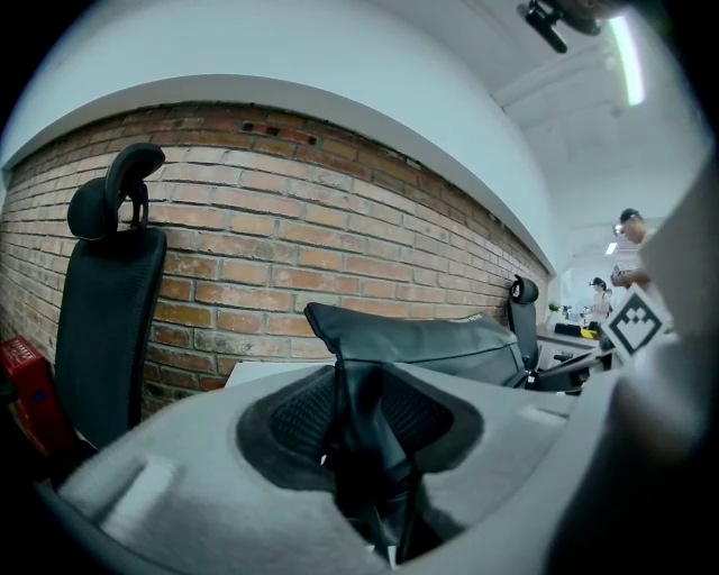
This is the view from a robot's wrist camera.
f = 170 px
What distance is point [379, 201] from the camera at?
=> 0.490 m.
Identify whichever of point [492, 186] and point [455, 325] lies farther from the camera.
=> Point [492, 186].
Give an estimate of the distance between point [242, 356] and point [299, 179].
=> 0.477 m.
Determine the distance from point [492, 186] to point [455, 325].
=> 0.738 m.
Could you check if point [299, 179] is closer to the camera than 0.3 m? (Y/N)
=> N.
